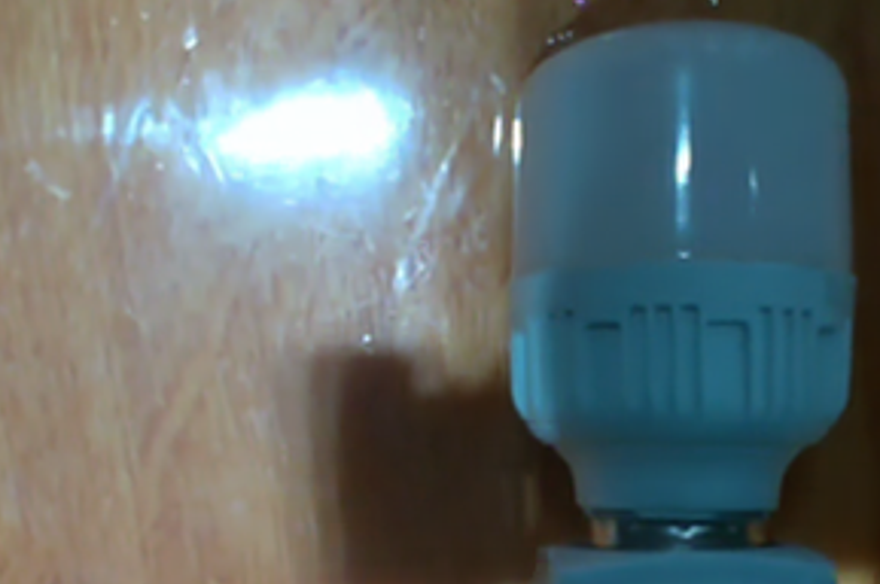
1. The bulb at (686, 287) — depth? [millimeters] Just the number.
179
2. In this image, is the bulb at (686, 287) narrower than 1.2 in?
no
